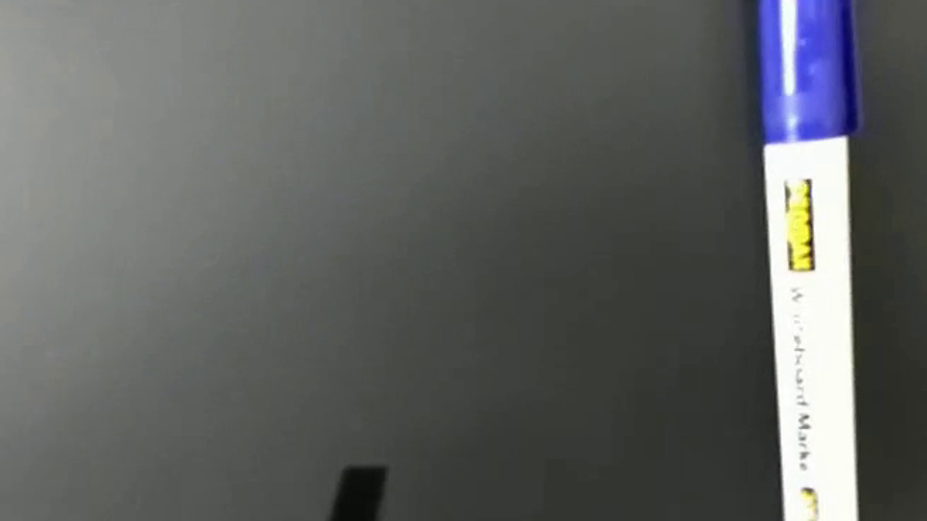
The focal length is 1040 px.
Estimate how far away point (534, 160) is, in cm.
21.9
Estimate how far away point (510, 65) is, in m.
0.214
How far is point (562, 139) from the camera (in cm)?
21.8
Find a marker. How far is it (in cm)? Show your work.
Pixel: (815, 323)
Edges: (769, 261), (851, 257)
Apparent size = sqrt((851 - 769)^2 + (261 - 257)^2) = 82 px
Physical size ≈ 1.6 cm
Distance = focal length * physical size / apparent size = 1040 * 1.6 / 82 = 20.3 cm
